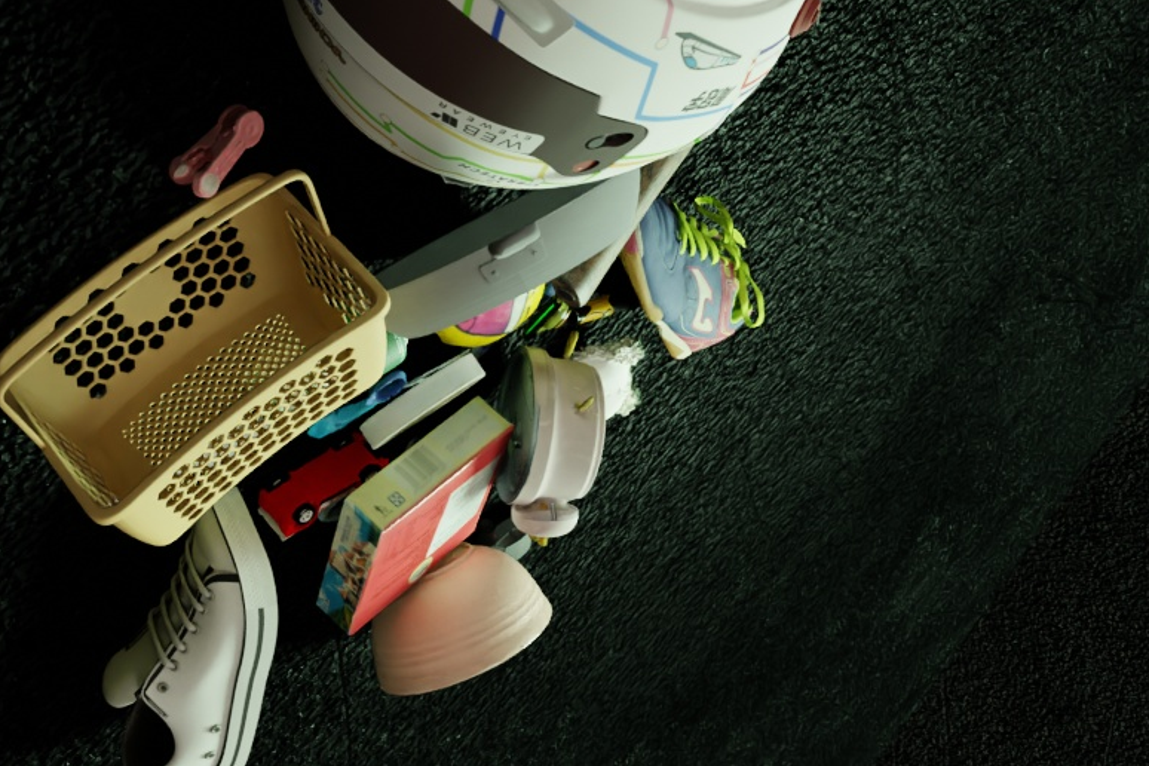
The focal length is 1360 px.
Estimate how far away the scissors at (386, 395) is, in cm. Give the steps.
Opposite edges: (320, 440), (448, 361)
Actual size parallel to the image plane ≈ 10.2 cm
Size in pixels = √((448 - 320)² + (440 - 361)²) = 150 px
Depth = focal length · actual size / size in pixels = 1360 · 10.2 / 150 = 92.5 cm
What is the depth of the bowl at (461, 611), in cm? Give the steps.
Opposite edges: (378, 683), (529, 572)
Actual size parallel to the image plane ≈ 14.9 cm
Size in pixels = √((529 - 378)² + (683 - 572)²) = 187 px
Depth = focal length · actual size / size in pixels = 1360 · 14.9 / 187 = 108.4 cm
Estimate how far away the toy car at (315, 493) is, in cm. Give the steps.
Opposite edges: (264, 521), (372, 451)
Actual size parallel to the image plane ≈ 8.9 cm
Size in pixels = √((372 - 264)² + (521 - 451)²) = 129 px
Depth = focal length · actual size / size in pixels = 1360 · 8.9 / 129 = 93.8 cm
